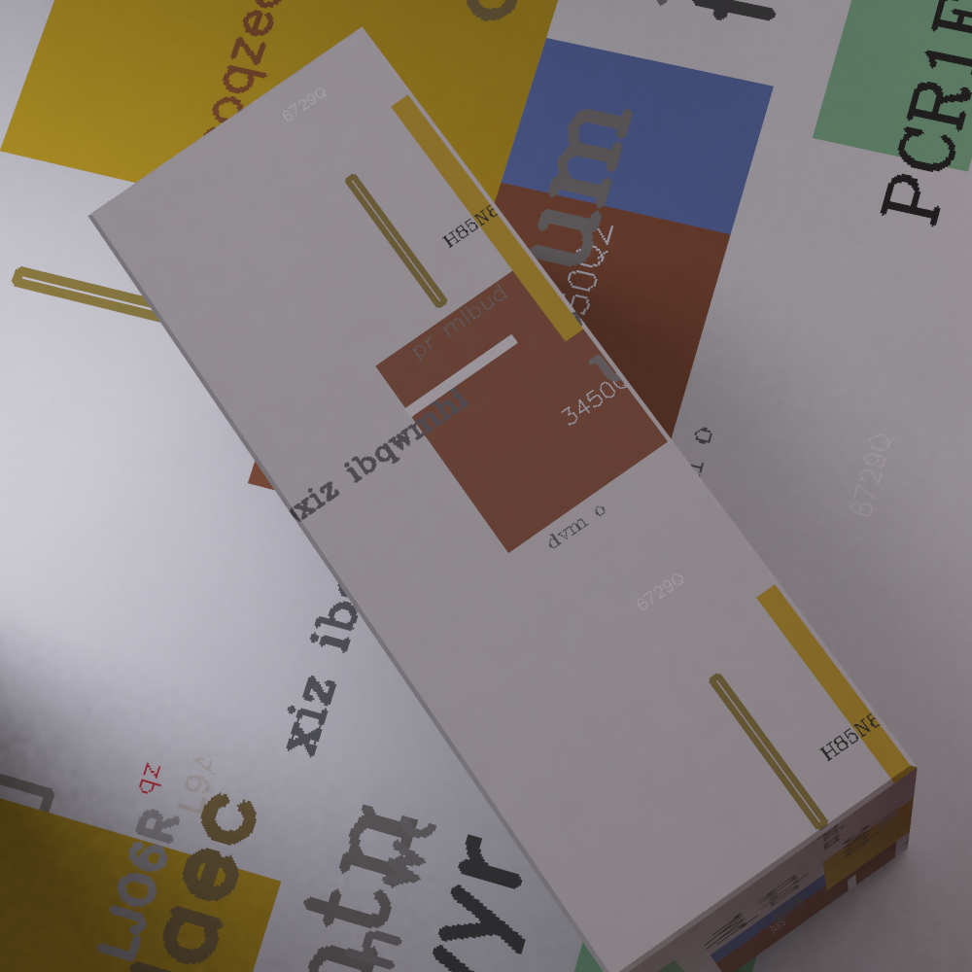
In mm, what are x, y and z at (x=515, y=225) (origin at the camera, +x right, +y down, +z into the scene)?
(7, -57, 550)

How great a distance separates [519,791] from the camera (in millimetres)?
411

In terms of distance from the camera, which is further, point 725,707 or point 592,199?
point 592,199

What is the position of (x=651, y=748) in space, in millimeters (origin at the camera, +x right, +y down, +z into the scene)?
(27, 43, 410)

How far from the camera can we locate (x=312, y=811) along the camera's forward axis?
0.522 m

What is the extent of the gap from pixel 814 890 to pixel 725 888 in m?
0.066

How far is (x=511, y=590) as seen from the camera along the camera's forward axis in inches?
16.56

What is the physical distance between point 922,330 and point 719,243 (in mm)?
48

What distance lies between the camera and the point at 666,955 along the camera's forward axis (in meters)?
0.414

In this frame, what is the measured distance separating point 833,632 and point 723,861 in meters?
0.121

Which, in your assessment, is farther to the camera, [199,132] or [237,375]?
[199,132]

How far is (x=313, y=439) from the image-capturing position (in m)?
0.433

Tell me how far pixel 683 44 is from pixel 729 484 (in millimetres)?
102

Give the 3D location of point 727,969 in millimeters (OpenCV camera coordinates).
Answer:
(47, 95, 489)

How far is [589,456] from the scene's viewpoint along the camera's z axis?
16.73 inches

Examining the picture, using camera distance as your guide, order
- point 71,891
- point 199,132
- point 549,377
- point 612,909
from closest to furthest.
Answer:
point 612,909 < point 549,377 < point 71,891 < point 199,132

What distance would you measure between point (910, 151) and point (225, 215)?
0.169 m

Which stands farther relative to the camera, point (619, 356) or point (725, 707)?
point (619, 356)

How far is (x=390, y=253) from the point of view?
0.440 m

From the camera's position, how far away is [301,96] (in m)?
0.451

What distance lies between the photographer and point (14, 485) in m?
0.551

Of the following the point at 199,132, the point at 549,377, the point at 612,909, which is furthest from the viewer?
the point at 199,132
